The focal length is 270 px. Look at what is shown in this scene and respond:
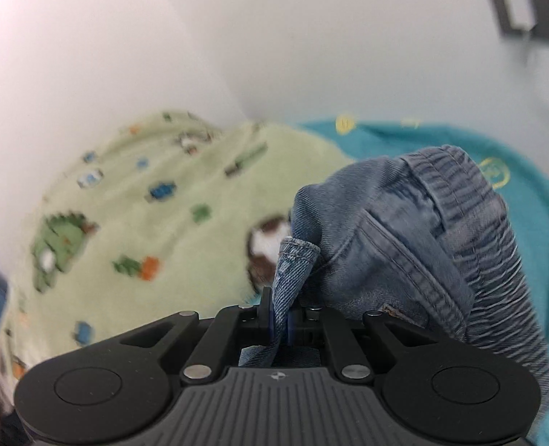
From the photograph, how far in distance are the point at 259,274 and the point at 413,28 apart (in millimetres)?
381

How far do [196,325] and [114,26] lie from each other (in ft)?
3.45

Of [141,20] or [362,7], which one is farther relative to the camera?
[141,20]

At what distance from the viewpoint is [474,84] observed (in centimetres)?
24.6

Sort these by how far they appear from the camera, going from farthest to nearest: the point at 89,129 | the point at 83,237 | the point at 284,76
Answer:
the point at 89,129, the point at 284,76, the point at 83,237

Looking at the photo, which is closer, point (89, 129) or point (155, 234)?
point (155, 234)

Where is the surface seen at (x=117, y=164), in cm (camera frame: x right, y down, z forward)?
(-35.5, -13.5, 52.9)

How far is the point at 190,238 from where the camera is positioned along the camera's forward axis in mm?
336

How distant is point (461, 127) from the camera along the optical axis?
312 millimetres

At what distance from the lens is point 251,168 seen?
380 millimetres

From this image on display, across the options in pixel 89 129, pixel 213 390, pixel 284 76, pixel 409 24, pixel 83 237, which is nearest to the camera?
pixel 213 390

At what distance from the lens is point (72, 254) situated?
371mm

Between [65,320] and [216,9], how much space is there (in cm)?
80.9

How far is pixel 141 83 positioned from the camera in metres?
0.76

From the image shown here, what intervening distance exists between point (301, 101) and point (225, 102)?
412 mm

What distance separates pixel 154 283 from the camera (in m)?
0.33

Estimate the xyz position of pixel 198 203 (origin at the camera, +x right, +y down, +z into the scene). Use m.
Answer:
(-0.110, -0.028, 0.381)

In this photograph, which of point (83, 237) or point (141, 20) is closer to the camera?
point (83, 237)

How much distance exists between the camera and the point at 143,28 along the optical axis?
0.68m

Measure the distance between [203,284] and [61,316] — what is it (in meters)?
0.29

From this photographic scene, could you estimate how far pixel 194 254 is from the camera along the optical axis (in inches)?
12.52

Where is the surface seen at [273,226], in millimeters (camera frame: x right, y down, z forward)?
(-1, 4, 296)

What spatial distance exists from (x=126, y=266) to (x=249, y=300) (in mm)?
203
